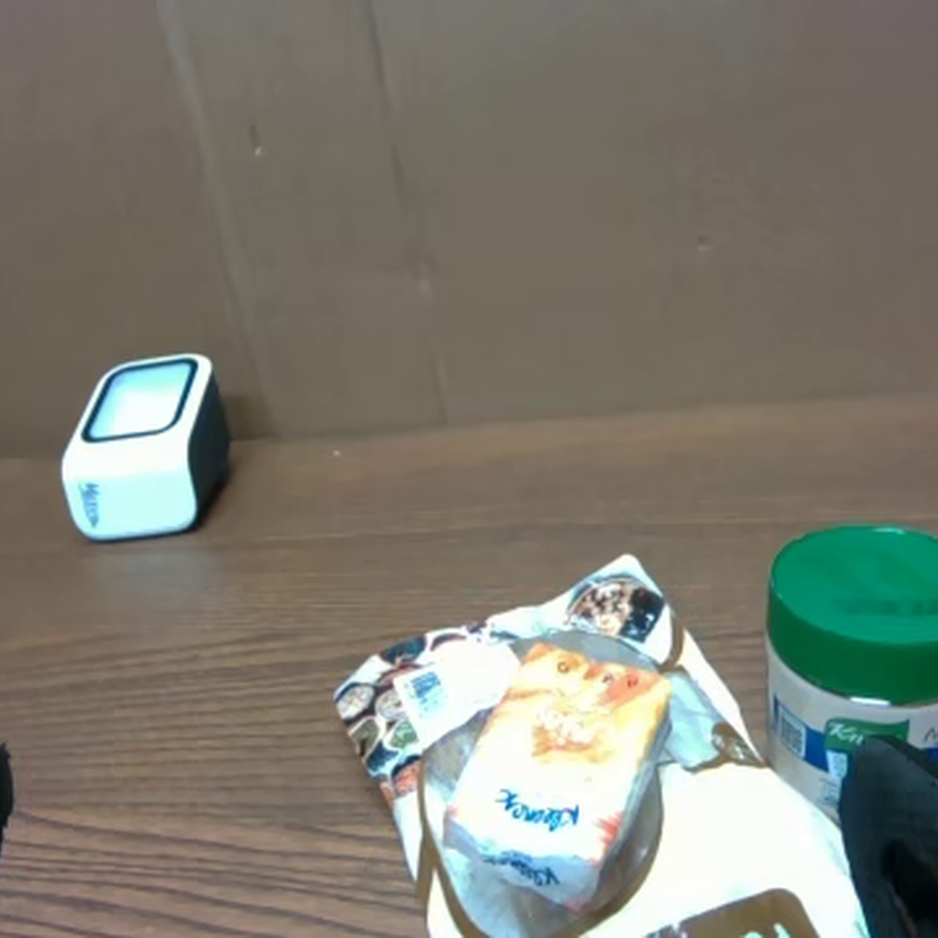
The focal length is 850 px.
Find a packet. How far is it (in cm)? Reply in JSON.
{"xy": [723, 863], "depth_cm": 24.7}
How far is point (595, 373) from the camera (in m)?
0.61
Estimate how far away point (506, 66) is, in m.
0.53
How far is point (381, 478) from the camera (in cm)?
58.6
